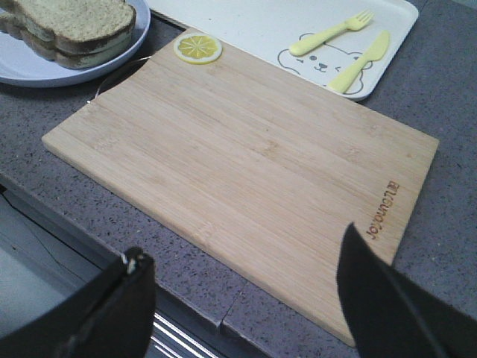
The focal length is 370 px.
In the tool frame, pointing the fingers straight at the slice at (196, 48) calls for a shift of 5.4 cm to the left and 5.3 cm up.
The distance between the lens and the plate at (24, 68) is 42.9 cm.
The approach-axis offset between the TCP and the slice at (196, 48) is 37.4 cm.
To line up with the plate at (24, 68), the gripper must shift left.
